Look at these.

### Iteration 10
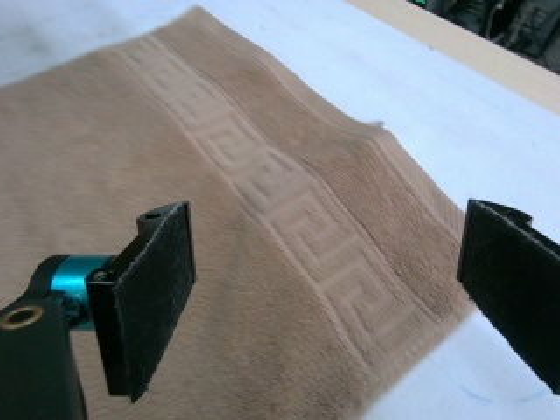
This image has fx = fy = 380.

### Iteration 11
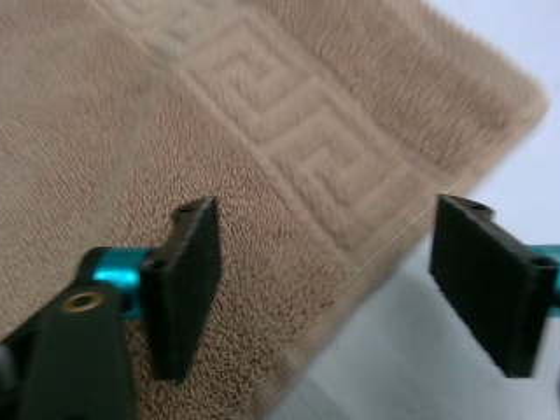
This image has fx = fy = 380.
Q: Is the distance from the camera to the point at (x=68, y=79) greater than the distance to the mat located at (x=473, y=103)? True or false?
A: True.
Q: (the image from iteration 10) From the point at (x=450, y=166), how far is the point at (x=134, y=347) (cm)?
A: 22.1 centimeters.
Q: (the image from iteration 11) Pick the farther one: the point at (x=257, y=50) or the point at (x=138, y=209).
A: The point at (x=257, y=50).
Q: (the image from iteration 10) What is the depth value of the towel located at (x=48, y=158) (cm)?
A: 25.0 centimeters.
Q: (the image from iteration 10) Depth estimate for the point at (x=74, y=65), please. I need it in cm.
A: 31.2 centimeters.
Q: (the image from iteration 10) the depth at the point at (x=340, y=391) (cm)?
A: 16.4 centimeters.
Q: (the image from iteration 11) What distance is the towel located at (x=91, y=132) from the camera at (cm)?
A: 14.1 centimeters.
